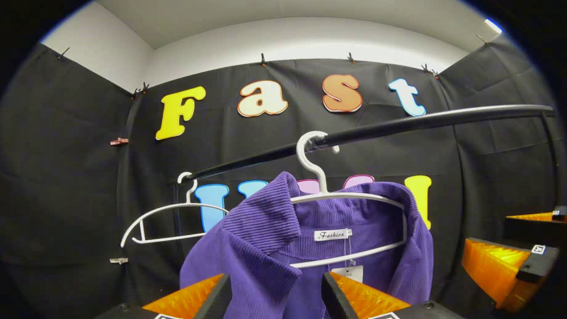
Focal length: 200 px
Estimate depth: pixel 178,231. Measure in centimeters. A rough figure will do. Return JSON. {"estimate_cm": 50}
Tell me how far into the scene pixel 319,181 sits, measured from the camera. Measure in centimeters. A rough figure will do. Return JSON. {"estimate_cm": 26}
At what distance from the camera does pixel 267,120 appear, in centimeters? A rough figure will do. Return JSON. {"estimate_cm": 87}
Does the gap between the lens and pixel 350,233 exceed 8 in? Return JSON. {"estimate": true}
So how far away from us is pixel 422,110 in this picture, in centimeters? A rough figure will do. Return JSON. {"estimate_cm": 83}
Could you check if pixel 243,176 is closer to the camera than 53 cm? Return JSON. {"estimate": false}
